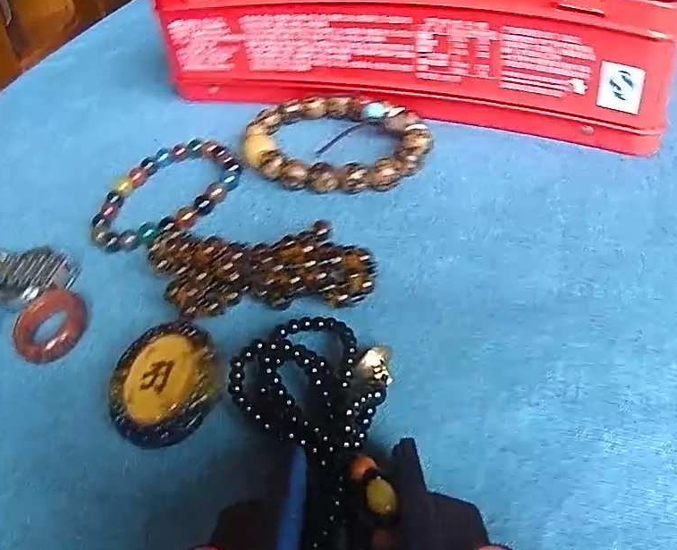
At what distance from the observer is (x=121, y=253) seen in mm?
198

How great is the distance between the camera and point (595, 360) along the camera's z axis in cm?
13.8

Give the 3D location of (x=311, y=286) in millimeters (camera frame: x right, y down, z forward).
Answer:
(-8, 3, 162)

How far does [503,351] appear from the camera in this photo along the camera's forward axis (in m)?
0.144

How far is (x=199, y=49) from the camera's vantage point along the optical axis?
0.841ft

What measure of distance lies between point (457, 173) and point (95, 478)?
0.532 feet

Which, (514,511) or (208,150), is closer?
(514,511)

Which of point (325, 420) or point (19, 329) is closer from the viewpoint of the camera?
point (325, 420)

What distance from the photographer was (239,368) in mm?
143

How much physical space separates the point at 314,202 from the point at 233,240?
3.3 centimetres

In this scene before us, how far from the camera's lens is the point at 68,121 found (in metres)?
0.302

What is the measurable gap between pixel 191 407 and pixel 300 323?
3.8cm

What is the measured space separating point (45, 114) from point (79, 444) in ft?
0.880

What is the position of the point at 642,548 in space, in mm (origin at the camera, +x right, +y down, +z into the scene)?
(69, 61, 100)

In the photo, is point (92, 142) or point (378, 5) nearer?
point (378, 5)

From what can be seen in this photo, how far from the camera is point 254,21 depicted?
233mm

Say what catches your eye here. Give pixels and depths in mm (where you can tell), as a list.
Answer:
- yellow pendant (162,385): 145 mm
- steel watch (14,273): 192 mm
- brown bracelet (336,148)
- black bead necklace (309,385)
- open red tin (418,36): 209 mm
- red ring (50,326)

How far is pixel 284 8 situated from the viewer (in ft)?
0.729
